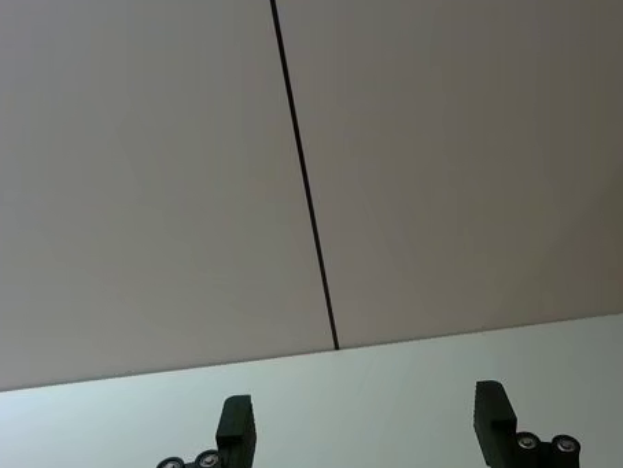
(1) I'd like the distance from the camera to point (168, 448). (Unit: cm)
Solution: roughly 46.0 centimeters
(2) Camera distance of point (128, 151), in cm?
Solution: roughly 47.8 centimeters
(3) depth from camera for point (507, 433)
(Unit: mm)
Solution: roughly 147 millimeters
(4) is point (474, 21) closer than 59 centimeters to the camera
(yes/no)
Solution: yes
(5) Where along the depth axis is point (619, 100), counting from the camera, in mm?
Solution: roughly 424 millimeters
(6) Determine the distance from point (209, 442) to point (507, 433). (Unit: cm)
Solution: roughly 35.9 centimeters
